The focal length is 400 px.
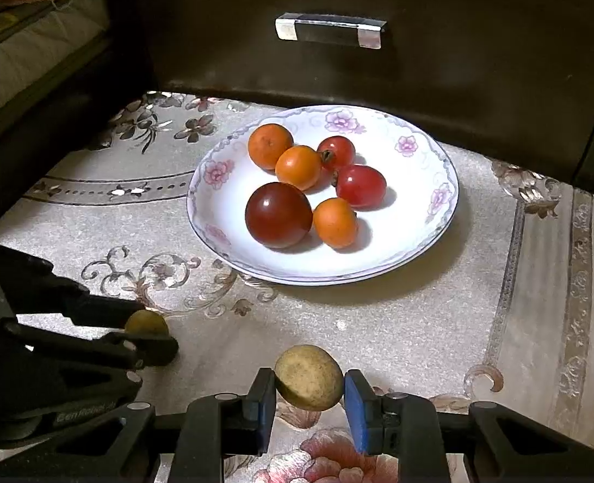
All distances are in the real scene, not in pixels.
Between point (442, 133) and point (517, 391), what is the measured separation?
22.8cm

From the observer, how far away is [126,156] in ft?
1.21

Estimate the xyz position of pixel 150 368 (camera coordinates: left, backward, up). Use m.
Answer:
(0.087, -0.218, -0.073)

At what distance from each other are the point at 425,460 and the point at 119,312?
0.20 meters

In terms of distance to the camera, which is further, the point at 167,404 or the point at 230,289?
the point at 230,289

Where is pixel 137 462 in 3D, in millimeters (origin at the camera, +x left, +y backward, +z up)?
(32, -66, -42)

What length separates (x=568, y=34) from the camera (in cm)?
21.1

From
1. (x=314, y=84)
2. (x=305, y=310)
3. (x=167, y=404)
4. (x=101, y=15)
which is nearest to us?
(x=167, y=404)

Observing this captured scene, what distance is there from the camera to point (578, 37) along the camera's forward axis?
0.21 meters

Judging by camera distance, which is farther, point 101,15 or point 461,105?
point 101,15

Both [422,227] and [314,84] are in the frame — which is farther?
[314,84]

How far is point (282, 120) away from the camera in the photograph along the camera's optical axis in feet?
1.07

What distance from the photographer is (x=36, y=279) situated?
6.95 inches

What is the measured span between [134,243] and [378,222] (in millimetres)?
179

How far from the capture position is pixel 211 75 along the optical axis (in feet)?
1.30

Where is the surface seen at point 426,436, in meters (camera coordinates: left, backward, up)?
(-0.026, -0.072, -0.040)

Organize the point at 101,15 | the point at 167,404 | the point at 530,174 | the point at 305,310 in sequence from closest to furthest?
the point at 167,404 → the point at 305,310 → the point at 530,174 → the point at 101,15

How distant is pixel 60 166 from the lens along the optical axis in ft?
1.22

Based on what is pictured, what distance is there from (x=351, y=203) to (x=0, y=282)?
0.22 meters

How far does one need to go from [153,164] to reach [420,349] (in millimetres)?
279

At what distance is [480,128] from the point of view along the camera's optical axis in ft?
1.00

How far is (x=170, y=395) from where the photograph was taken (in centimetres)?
20.6

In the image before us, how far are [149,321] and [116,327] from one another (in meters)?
0.02
